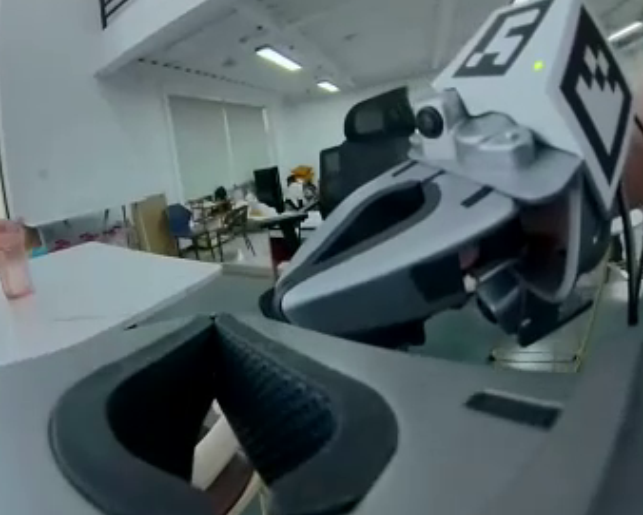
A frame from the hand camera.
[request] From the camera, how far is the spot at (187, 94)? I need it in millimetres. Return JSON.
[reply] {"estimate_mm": 3612}
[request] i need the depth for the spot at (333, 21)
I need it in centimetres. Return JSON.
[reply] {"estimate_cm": 292.4}
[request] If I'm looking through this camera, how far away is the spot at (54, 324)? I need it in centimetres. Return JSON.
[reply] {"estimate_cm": 34.8}
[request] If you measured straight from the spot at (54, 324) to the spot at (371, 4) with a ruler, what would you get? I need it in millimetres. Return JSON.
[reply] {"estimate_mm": 3908}
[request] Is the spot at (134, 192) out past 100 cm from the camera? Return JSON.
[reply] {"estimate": true}
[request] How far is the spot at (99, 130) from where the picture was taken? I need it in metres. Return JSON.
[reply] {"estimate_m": 2.352}
